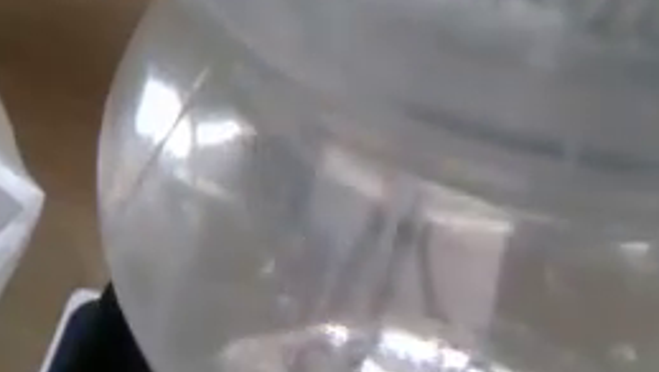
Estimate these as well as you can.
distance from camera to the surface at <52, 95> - 46.3 cm
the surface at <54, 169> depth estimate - 43.9 cm
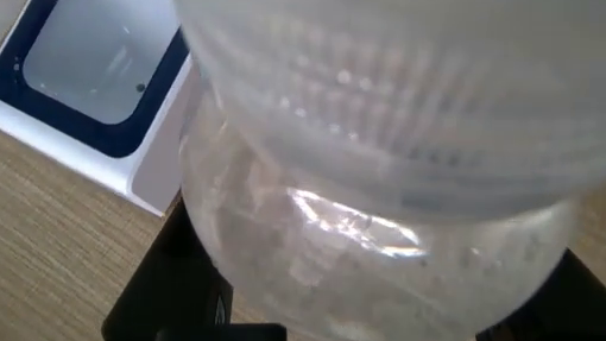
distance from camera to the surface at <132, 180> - 16.7 cm
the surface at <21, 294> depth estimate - 21.2 cm
